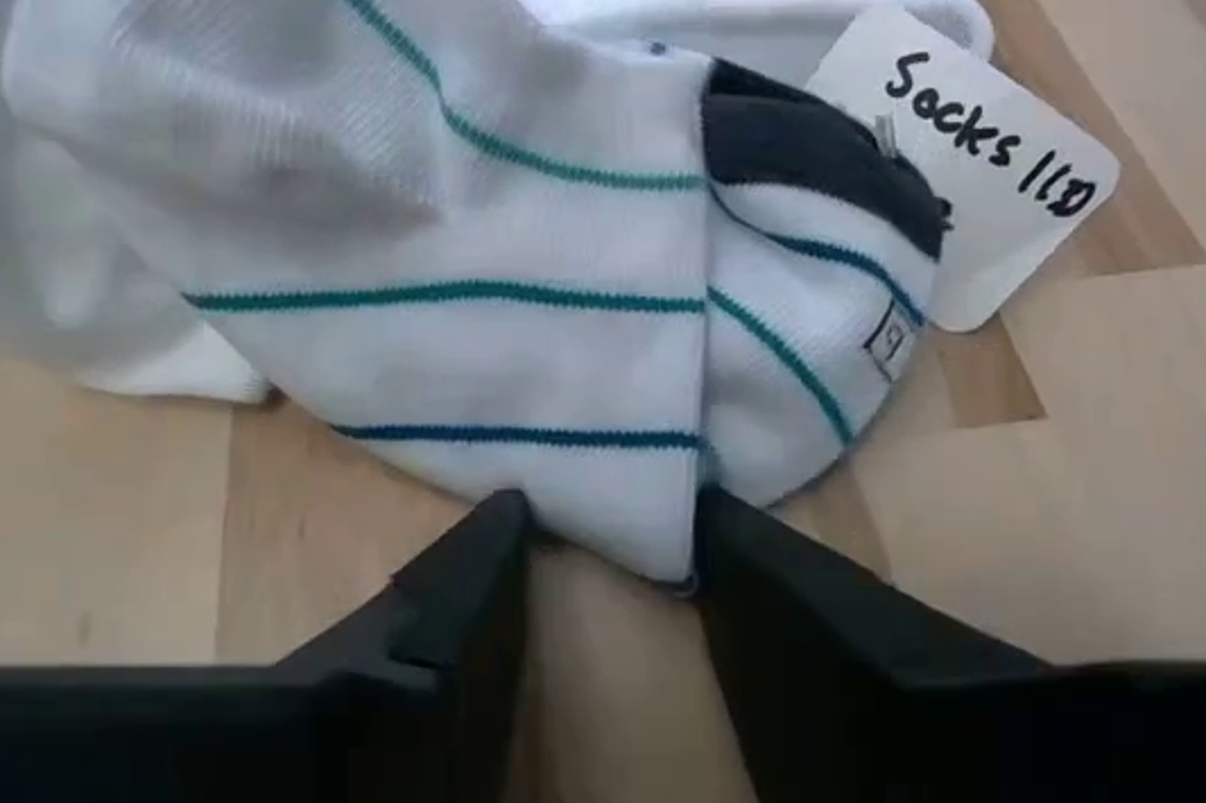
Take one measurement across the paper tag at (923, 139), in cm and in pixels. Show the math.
Real span: about 4.9 cm
Edge pixels: (832, 50), (1045, 259)
Apparent span = sqrt((1045 - 832)^2 + (259 - 50)^2) = 298 px
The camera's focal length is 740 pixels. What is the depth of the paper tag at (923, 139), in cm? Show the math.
Distance from the camera = focal length * real span / apparent span = 740 * 4.9 / 298 = 12.2 cm
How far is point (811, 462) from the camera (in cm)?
10.4
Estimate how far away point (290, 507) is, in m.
0.108
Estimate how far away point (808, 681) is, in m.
0.069
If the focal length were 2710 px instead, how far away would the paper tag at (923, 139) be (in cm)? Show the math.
Distance from the camera = focal length * real span / apparent span = 2710 * 4.9 / 298 = 44.6 cm
